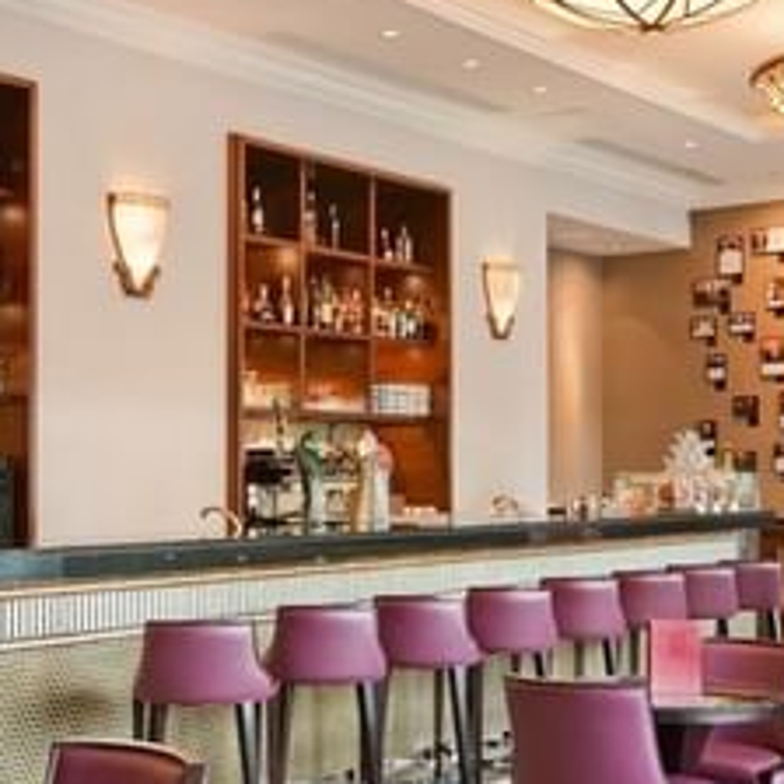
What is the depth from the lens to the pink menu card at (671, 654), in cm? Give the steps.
Opposite edges: (675, 618), (675, 698)
Physical size across the line of sight ~ 23.7 cm
Size in the image = 698 - 618 = 80 px
Focal length ~ 1550 px
Depth = focal length * physical size / size in the image = 1550 * 23.7 / 80 = 459.2 cm
